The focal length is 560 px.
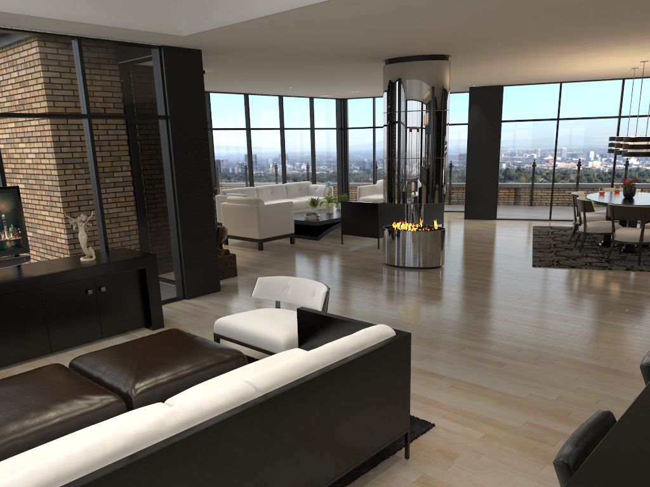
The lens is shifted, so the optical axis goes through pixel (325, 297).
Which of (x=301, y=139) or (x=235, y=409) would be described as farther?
(x=301, y=139)

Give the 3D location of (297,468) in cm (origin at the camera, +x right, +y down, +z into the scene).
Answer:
(-12, 75, 244)

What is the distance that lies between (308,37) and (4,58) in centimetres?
275

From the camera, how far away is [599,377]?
13.5 ft

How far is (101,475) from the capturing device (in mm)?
1747

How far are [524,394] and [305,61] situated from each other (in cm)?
530

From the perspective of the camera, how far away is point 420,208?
768 centimetres

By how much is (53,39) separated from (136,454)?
4.70 metres

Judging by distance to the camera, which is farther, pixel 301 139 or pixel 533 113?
pixel 301 139

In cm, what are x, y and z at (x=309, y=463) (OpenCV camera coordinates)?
(-7, 74, 249)

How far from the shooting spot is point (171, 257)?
6.38 metres

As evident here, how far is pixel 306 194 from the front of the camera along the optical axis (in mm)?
12905

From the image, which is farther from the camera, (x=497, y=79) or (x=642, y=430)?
(x=497, y=79)

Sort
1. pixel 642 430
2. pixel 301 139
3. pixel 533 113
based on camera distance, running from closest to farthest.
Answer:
1. pixel 642 430
2. pixel 533 113
3. pixel 301 139

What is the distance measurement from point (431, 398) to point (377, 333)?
1247mm

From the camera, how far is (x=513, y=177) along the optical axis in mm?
11811

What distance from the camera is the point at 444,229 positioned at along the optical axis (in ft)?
25.1

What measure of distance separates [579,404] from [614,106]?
9219mm

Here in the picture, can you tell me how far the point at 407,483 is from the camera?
9.59ft

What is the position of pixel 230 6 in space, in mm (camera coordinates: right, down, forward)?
(-819, -2509, 4835)

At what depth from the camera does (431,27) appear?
526 centimetres

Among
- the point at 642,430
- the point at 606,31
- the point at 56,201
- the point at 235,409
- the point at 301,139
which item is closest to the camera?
the point at 642,430

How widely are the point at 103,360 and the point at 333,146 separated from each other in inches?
446
